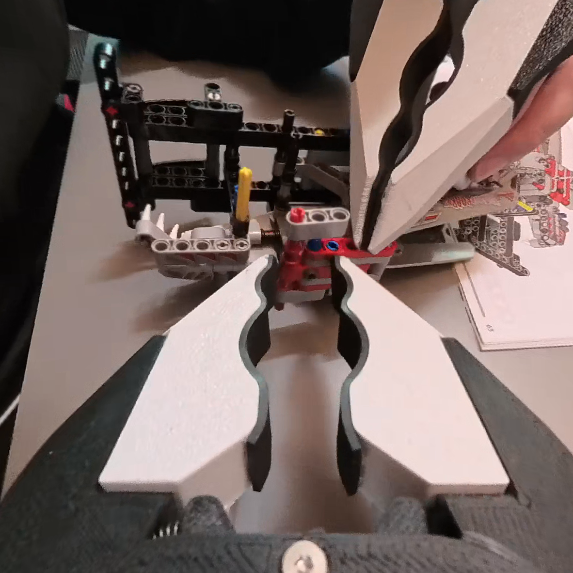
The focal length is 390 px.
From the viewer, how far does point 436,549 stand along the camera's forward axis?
5.0 centimetres

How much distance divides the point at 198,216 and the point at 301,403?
13.0 centimetres

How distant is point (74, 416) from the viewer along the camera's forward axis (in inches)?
2.97

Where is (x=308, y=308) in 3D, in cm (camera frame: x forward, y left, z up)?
(19.9, -1.2, -1.1)

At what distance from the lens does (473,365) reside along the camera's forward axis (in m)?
0.083

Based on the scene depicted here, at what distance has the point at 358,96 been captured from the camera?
148 millimetres

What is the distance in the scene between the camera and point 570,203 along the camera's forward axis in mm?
231

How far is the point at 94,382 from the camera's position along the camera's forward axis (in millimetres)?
183

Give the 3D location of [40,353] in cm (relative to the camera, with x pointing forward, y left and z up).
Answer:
(19.2, 11.7, -3.2)

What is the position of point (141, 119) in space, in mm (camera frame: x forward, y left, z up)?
(149, 53, 62)

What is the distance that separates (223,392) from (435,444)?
41 mm

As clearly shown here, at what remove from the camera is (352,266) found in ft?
0.402

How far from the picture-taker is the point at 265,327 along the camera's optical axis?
4.18 inches

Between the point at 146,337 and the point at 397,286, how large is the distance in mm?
130

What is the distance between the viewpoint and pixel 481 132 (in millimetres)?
125
